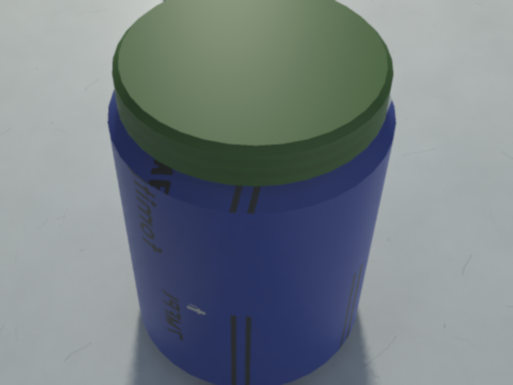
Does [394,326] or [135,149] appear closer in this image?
[135,149]

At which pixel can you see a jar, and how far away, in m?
[250, 179], 0.191 m

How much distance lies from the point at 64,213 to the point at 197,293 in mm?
125

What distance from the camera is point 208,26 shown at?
0.722 ft

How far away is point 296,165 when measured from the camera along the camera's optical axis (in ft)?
0.62

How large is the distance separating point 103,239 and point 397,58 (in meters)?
0.20

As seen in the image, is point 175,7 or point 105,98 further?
point 105,98

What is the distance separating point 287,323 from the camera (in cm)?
23.8

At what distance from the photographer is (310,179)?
7.79 inches

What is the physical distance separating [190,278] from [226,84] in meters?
0.06

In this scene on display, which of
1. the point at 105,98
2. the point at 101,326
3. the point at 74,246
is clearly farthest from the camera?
the point at 105,98

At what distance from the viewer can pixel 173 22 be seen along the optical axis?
22.1 centimetres

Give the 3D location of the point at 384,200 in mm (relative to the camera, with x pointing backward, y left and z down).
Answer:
(-339, -60, 4)

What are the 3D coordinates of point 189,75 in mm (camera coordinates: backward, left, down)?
(-204, 19, -33)

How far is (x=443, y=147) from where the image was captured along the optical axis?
36.5 centimetres

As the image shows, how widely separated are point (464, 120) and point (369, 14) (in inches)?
4.15

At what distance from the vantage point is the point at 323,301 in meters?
0.24

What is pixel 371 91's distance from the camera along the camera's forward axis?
0.20 metres
